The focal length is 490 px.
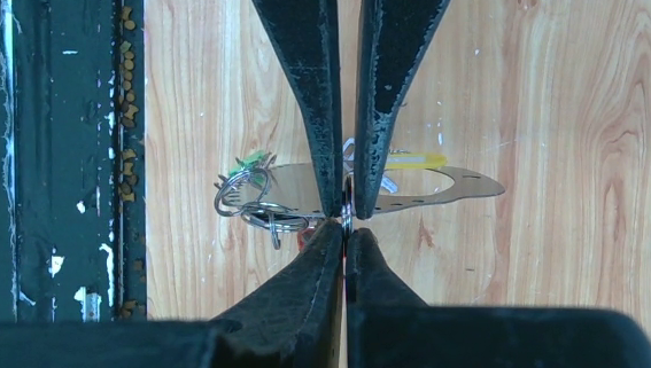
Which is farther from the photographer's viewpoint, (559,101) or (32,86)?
(559,101)

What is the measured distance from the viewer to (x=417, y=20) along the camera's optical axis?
0.092m

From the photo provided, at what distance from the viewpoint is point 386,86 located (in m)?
0.104

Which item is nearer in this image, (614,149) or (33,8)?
(33,8)

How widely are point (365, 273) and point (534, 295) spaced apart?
0.333m

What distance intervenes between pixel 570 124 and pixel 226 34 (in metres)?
0.267

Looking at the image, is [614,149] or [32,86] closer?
[32,86]

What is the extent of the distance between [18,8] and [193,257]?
0.657 feet

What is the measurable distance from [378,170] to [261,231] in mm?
253

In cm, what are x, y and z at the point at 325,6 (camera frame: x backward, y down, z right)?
(-9.1, -3.3, 0.0)

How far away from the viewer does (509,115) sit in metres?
0.366

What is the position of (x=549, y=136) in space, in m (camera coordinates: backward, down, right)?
(-0.370, -0.037, 0.175)

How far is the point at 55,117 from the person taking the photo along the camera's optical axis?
1.134 feet

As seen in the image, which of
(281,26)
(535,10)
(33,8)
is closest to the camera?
(281,26)

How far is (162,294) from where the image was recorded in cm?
36.5

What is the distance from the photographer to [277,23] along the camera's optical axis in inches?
3.69

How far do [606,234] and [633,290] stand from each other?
0.056 m

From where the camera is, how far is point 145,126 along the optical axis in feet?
1.159

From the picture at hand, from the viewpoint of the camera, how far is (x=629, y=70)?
0.367 metres

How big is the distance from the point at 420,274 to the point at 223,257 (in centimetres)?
14.8

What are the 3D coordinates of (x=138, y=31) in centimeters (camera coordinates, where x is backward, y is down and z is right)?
(-34.5, -10.5, -12.7)

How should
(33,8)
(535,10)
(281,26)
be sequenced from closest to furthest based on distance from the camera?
1. (281,26)
2. (33,8)
3. (535,10)

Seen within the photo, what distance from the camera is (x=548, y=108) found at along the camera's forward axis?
1.204 feet
